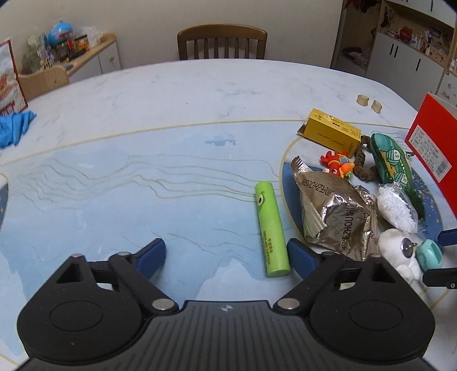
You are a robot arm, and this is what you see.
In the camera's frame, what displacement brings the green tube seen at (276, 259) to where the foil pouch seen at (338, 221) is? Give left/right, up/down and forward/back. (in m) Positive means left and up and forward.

-0.043, 0.027, -0.008

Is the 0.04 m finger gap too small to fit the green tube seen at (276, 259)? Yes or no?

No

